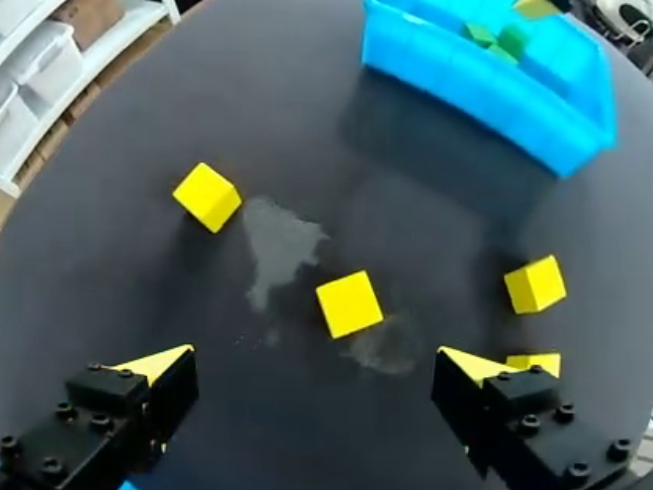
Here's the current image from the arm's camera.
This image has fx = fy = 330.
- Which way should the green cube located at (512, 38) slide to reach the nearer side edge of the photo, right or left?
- right
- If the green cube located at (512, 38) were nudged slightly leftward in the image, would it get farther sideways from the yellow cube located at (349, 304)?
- no
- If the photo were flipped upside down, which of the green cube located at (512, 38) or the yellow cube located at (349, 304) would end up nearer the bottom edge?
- the green cube
